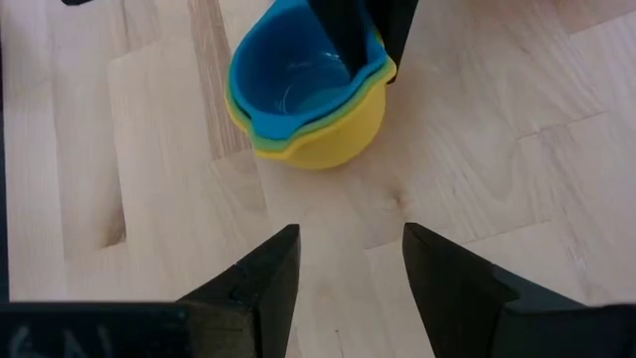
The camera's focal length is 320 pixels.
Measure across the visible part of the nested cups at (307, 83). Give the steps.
True span ≈ 7.5 cm
Opposite edges: (232, 63), (384, 104)
Span in the image = sqrt((384 - 232)^2 + (104 - 63)^2) = 157 px
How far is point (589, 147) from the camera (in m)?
0.159
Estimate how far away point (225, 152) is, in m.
0.199
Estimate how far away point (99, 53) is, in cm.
23.5
